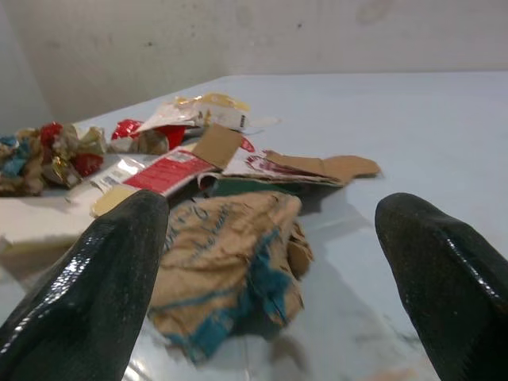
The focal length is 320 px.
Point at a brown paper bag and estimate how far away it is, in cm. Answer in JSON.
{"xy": [230, 255], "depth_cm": 17.9}
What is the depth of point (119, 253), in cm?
6.7
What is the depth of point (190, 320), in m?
0.168
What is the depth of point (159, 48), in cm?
108.1
